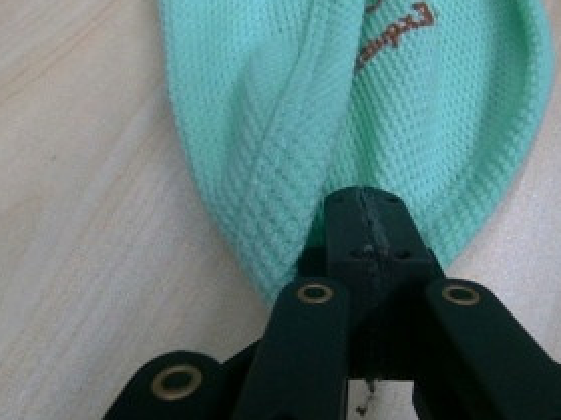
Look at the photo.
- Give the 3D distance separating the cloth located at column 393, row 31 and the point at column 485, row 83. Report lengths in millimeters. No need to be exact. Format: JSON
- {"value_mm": 32}
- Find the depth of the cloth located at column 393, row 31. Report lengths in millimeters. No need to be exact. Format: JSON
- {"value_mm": 105}
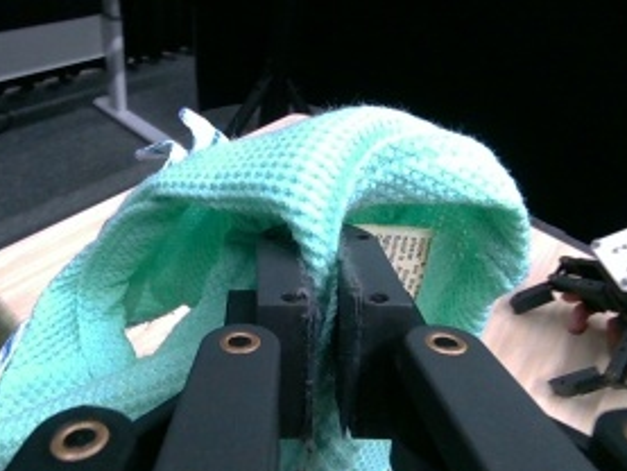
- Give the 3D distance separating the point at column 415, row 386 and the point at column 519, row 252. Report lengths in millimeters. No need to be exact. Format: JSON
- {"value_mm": 66}
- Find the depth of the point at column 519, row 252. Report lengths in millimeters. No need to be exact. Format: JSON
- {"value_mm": 121}
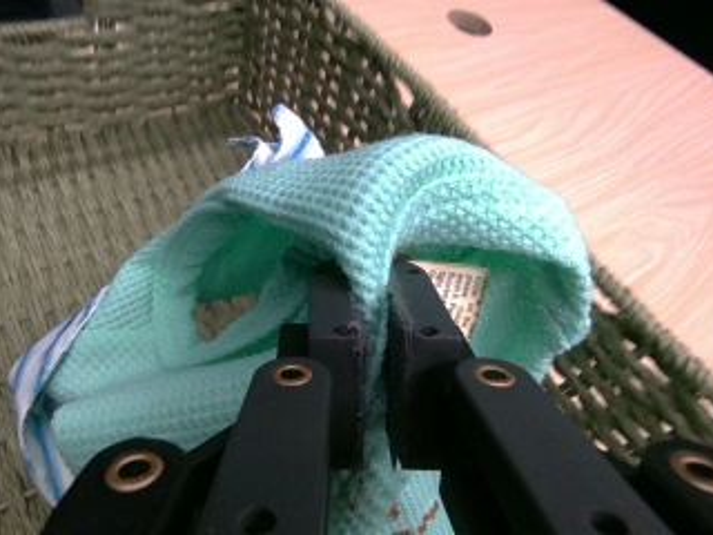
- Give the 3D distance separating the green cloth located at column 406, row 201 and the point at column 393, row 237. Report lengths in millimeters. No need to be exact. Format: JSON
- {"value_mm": 8}
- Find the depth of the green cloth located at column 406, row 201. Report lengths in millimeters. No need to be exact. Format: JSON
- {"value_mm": 100}
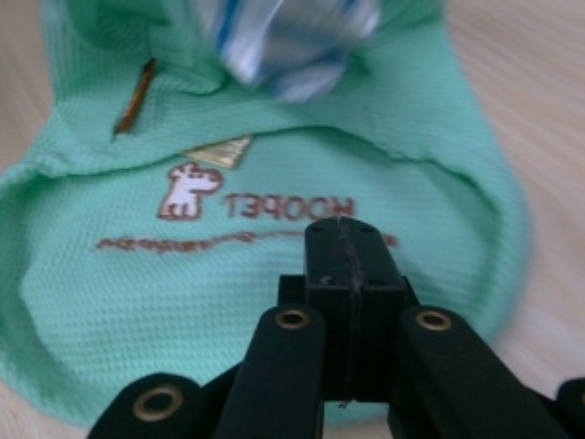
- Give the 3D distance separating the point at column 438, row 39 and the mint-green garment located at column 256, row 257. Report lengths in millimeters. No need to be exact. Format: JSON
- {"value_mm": 126}
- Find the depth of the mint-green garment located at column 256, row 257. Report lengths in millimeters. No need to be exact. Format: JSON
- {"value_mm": 108}
